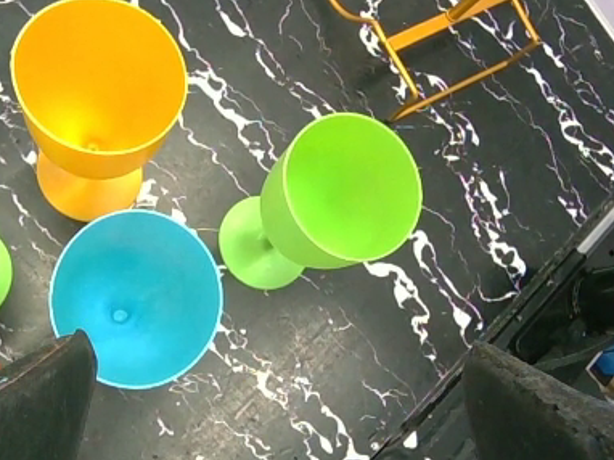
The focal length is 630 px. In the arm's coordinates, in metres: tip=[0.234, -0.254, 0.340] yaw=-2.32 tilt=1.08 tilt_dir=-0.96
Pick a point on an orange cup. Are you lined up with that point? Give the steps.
Orange cup: pixel (98, 73)
Spot straight below the gripper: (151, 364)
Offset right in the image ≈ -0.033 m
Offset up in the image ≈ 0.163 m
Image right, in the arm's axes = (cos(yaw), sin(yaw)) = (cos(-2.32), sin(-2.32)) = (-0.681, -0.732)
Image up, in the arm's axes = (-sin(yaw), cos(yaw)) = (0.732, -0.681)
Move = offset right × image right + offset up × image up = -0.033 × (-0.681, -0.732) + 0.163 × (0.732, -0.681) = (0.142, -0.087) m
New position = tip + move = (0.234, -0.254) + (0.142, -0.087) = (0.376, -0.341) m
Length of the move = √(0.142² + (-0.087)²) = 0.167 m
Lined up (within 0.02 m)? 0.167 ≥ 0.02, so no
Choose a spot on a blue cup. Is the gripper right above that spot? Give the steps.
Blue cup: pixel (135, 282)
Spot straight below the gripper: (151, 364)
Offset right in the image ≈ -0.002 m
Offset up in the image ≈ 0.051 m
Image right, in the arm's axes = (cos(yaw), sin(yaw)) = (cos(-2.32), sin(-2.32)) = (-0.681, -0.732)
Image up, in the arm's axes = (-sin(yaw), cos(yaw)) = (0.732, -0.681)
Move = offset right × image right + offset up × image up = -0.002 × (-0.681, -0.732) + 0.051 × (0.732, -0.681) = (0.039, -0.033) m
New position = tip + move = (0.234, -0.254) + (0.039, -0.033) = (0.273, -0.287) m
Length of the move = √(0.039² + (-0.033)²) = 0.051 m
Lined up (within 0.02 m)? 0.051 ≥ 0.02, so no
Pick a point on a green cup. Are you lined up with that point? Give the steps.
Green cup: pixel (338, 203)
Spot straight below the gripper: (151, 364)
Offset right in the image ≈ 0.121 m
Offset up in the image ≈ 0.106 m
Image right, in the arm's axes = (cos(yaw), sin(yaw)) = (cos(-2.32), sin(-2.32)) = (-0.681, -0.732)
Image up, in the arm's axes = (-sin(yaw), cos(yaw)) = (0.732, -0.681)
Move = offset right × image right + offset up × image up = 0.121 × (-0.681, -0.732) + 0.106 × (0.732, -0.681) = (-0.005, -0.161) m
New position = tip + move = (0.234, -0.254) + (-0.005, -0.161) = (0.229, -0.415) m
Length of the move = √((-0.005)² + (-0.161)²) = 0.161 m
Lined up (within 0.02 m)? 0.161 ≥ 0.02, so no
